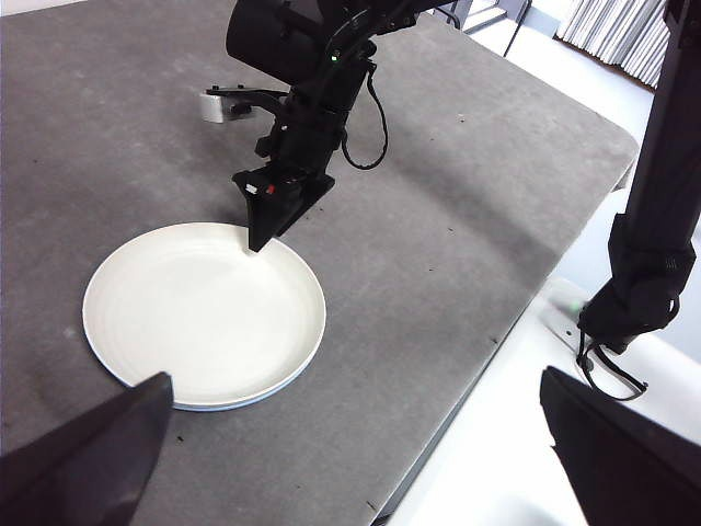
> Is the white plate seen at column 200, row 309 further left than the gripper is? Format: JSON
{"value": true}
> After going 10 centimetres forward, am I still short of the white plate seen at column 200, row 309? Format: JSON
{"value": true}
